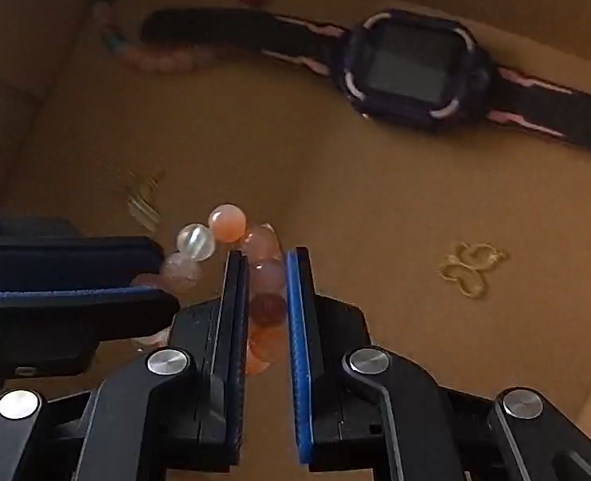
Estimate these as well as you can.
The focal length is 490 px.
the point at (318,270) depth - 18.2 cm.
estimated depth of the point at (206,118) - 20.3 cm.
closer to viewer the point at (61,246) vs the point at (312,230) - The point at (61,246).
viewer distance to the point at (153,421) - 7.2 cm.
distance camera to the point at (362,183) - 17.8 cm.
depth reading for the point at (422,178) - 17.1 cm.
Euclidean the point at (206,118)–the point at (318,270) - 8.1 cm.
